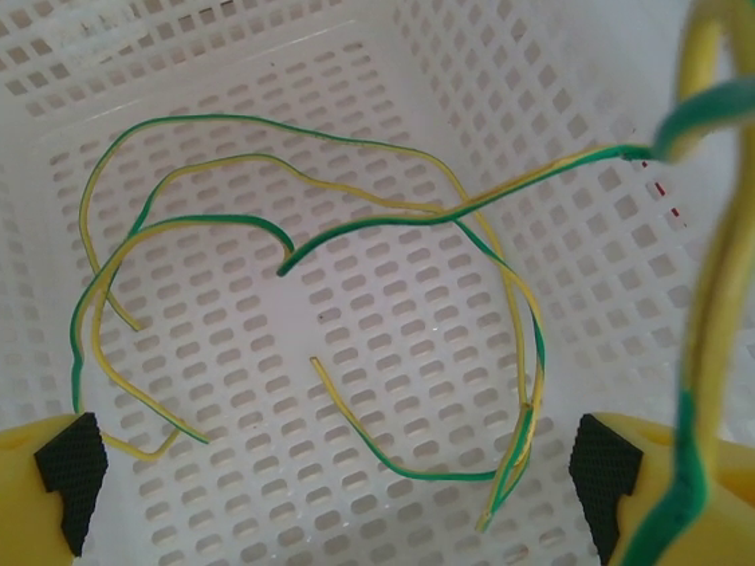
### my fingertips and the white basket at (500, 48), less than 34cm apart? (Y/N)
Y.

